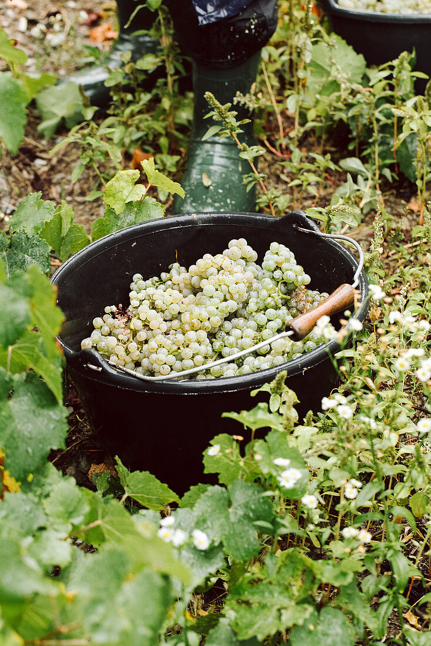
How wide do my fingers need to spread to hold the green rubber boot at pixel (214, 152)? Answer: 10.0 centimeters
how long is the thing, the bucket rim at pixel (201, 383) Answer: 31.3 centimeters
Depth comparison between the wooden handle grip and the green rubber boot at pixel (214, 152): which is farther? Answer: The green rubber boot
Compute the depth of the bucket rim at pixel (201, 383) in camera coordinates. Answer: 81.6 centimeters
